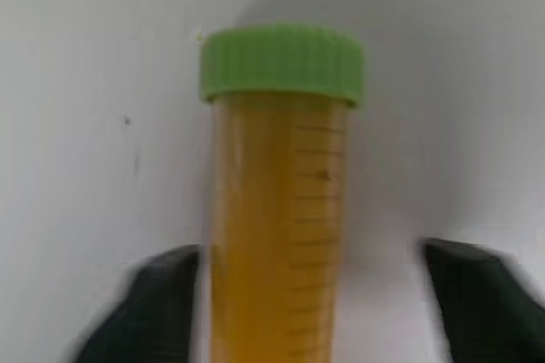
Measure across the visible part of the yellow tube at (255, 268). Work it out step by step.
Real size ~ 2.7 cm
Edge pixels: (212, 266), (336, 273)
Size in the image = sqrt((336 - 212)**2 + (273 - 266)**2) = 124 px
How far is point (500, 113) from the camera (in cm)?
10.5
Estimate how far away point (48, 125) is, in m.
0.11
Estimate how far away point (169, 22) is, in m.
0.11
